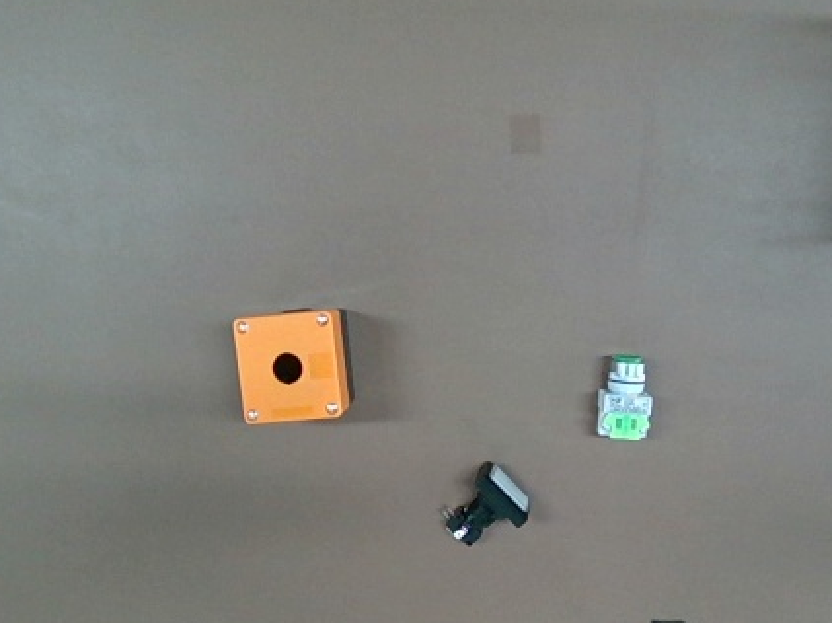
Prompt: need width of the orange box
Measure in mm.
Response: 77 millimetres

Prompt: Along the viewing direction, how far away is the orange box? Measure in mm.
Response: 540 millimetres

